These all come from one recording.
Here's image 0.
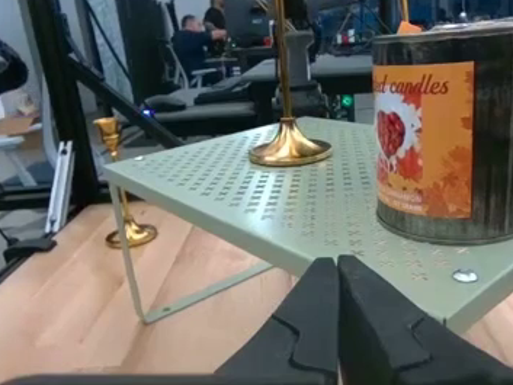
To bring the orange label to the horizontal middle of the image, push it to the left.
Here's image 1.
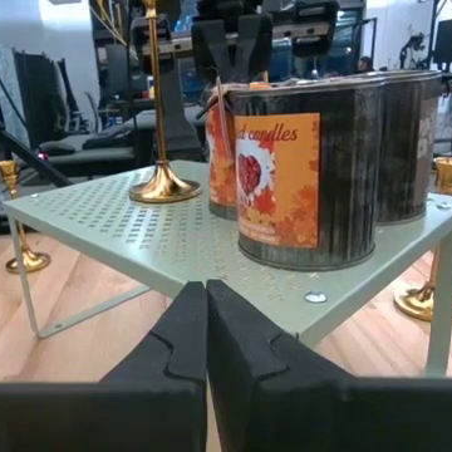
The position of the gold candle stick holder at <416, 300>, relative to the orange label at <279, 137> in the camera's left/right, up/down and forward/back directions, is 22.1 centimeters to the right, 11.6 centimeters down and 26.7 centimeters forward.
